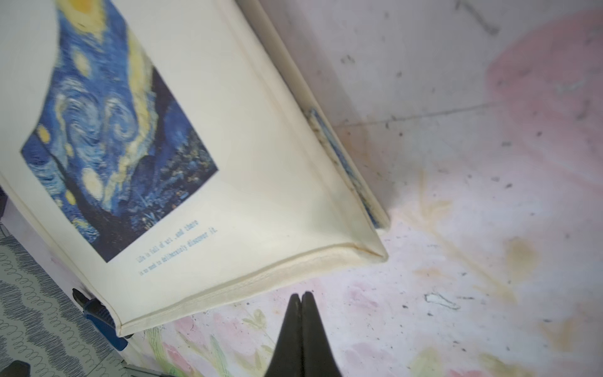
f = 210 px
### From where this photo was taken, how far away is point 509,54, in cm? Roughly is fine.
8

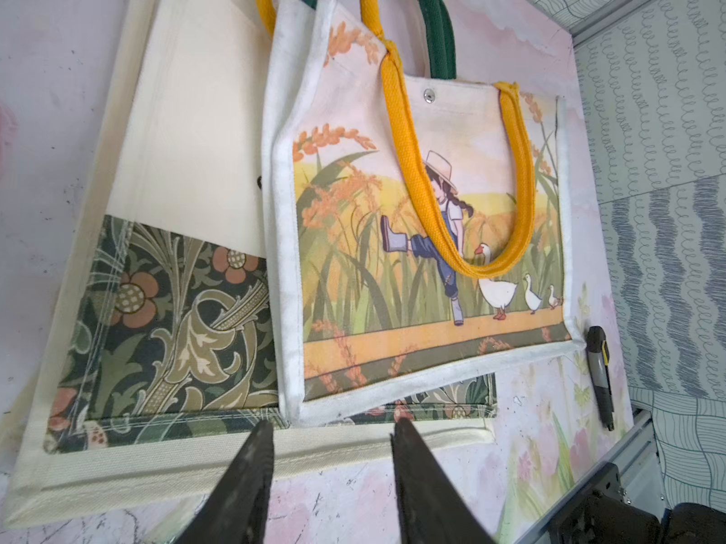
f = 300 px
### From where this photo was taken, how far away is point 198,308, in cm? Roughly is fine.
16

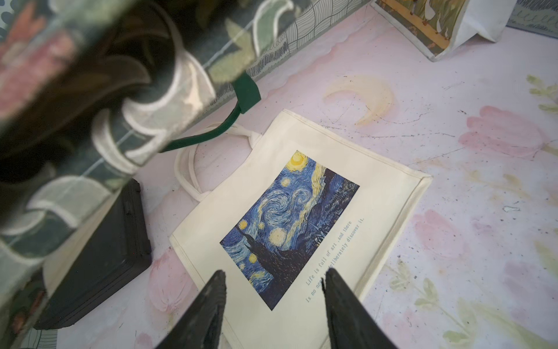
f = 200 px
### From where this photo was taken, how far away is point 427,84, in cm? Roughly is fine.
41

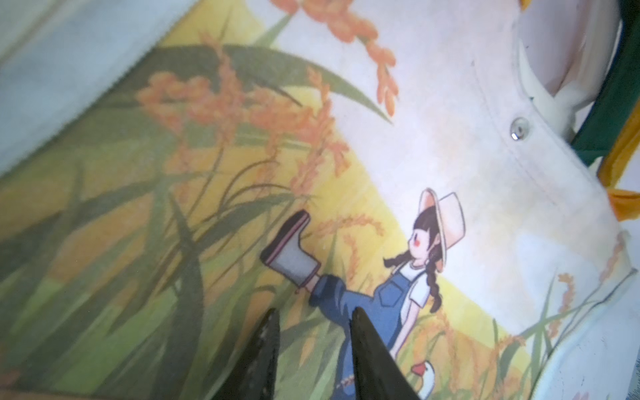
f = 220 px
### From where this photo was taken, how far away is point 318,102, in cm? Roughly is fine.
9

